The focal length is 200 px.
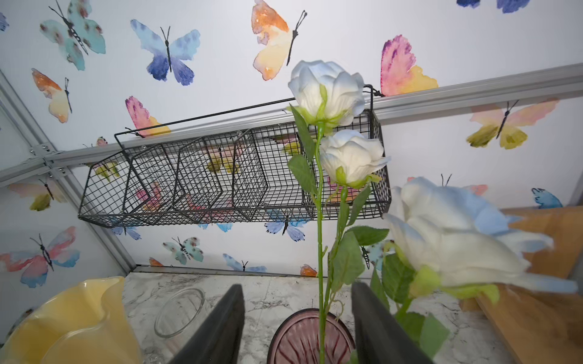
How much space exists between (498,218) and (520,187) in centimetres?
43.4

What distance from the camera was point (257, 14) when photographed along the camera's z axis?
13.70 inches

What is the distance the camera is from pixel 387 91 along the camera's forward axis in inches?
14.34

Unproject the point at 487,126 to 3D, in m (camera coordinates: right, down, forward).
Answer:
(0.342, -0.089, 0.357)

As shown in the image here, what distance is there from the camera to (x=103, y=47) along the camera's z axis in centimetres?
41.5

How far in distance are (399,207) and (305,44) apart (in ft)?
1.083

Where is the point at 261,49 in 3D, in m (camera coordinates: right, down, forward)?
(-0.057, -0.223, 0.370)

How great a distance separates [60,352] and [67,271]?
46.9 cm

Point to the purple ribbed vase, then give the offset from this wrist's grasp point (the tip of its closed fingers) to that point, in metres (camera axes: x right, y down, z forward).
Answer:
[310,341], offset (0.021, 0.132, 0.153)

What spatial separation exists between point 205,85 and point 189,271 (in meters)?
0.525

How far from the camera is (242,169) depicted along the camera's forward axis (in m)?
0.471

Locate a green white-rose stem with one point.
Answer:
(320, 251)

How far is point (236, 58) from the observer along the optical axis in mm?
384

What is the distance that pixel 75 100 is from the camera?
1.569 ft

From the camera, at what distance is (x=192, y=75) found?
1.348ft

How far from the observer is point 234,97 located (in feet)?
1.360

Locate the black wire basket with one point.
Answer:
[220, 182]

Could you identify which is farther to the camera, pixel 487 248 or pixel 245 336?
pixel 245 336

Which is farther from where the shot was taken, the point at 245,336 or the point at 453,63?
the point at 245,336

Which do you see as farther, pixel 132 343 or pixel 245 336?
pixel 245 336
